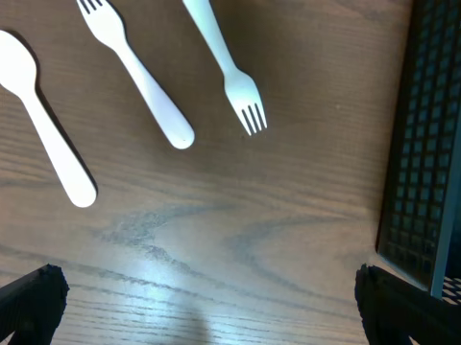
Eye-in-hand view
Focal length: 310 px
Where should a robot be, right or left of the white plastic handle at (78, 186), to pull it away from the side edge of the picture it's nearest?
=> right
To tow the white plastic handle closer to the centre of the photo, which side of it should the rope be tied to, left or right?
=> right
